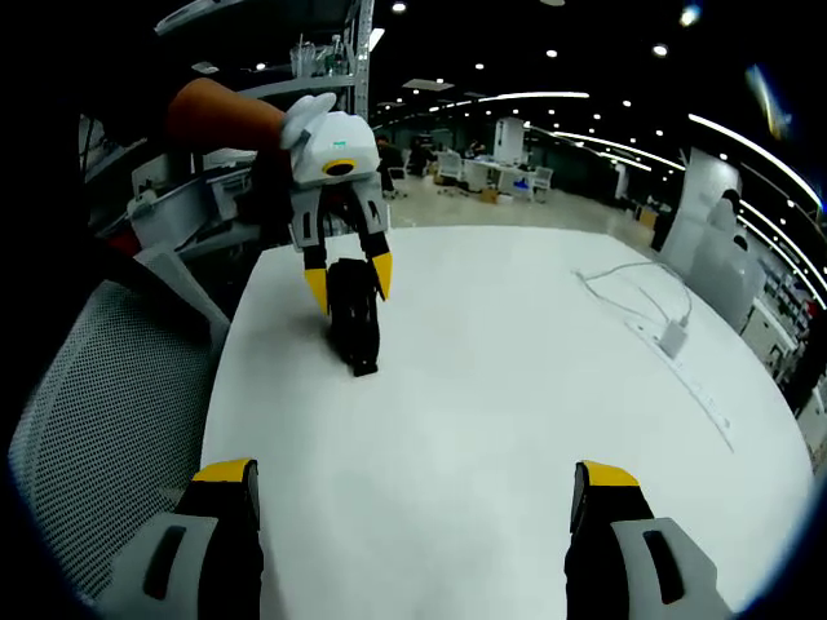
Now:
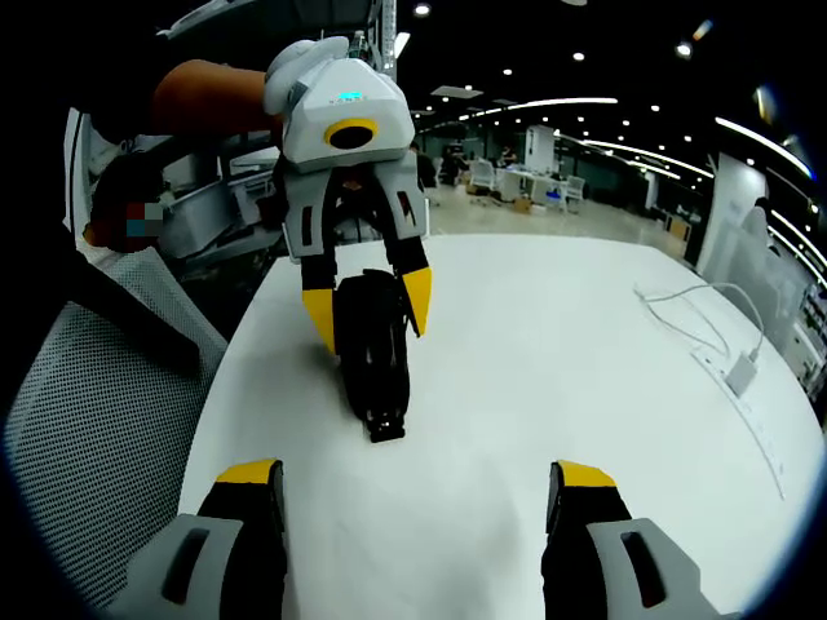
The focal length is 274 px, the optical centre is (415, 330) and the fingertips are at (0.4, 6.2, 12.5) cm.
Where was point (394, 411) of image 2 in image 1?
[370, 354]
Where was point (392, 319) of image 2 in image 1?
[367, 290]
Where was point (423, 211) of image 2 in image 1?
[385, 213]
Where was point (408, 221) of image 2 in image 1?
[375, 221]
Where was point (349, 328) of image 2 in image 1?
[339, 295]
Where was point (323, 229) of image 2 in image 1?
[318, 227]
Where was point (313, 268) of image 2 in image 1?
[311, 254]
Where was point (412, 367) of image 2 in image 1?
[381, 323]
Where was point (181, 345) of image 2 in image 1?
[197, 319]
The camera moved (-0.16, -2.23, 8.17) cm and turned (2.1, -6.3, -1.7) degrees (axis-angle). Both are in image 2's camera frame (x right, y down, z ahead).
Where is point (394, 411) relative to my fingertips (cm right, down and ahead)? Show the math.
In image 1: (370, 354)
Lens distortion: small
Corrected for the turn = (370, 354) rotated by (-2.1, 6.3, 1.7) degrees = (400, 363)
Disparity in y = 363 - 411 = -48 px
Pixels from centre = 363 - 330 = 33 px
Depth = (focal length * move down - pixels from centre * move ahead) / disparity = (274 * (-2.23) - 33 * 8.17) / (-48) = (-611.02 - 269.61) / (-48) = -880.63 / (-48) = 18.3 cm
Right of the camera: about -1.4 cm
Down from the camera: about 5.6 cm
Offset = (right, down, depth) - fingertips = (-1.4, 5.6, 18.3) - (0.4, 6.2, 12.5) = (-1.8, -0.6, 5.8) cm
Is that point where the fingertips would close? no
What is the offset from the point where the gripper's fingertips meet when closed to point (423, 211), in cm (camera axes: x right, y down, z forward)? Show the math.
In image 1: (385, 213)
Lens distortion: too large to triangulate
Depth: about 17.4 cm
Right of the camera: about 0.5 cm
Down from the camera: about -8.1 cm
Offset = (right, down, depth) - fingertips = (0.5, -8.1, 17.4) - (0.4, 6.2, 12.5) = (0.1, -14.3, 4.9) cm
Is that point where the fingertips would close? no
